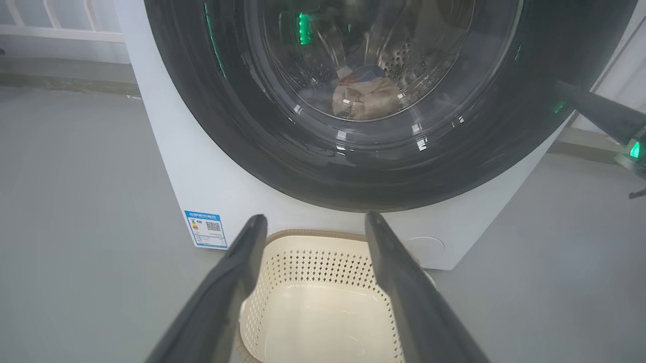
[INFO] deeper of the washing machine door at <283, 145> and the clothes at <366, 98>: The clothes
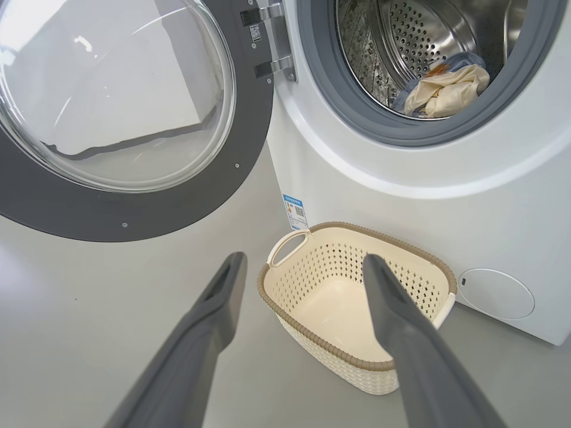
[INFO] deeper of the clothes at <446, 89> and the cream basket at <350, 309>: The cream basket
